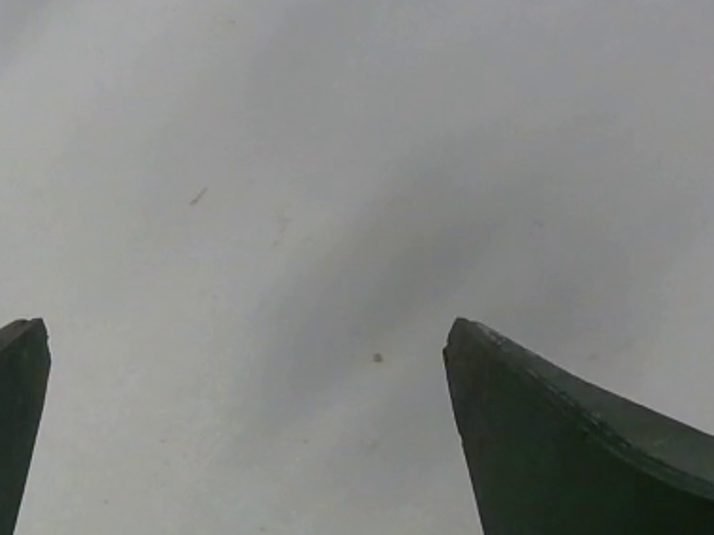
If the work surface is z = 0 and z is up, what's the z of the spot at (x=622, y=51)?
Its height is 0 millimeters.

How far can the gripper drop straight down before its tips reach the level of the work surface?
The drop is 167 millimeters.

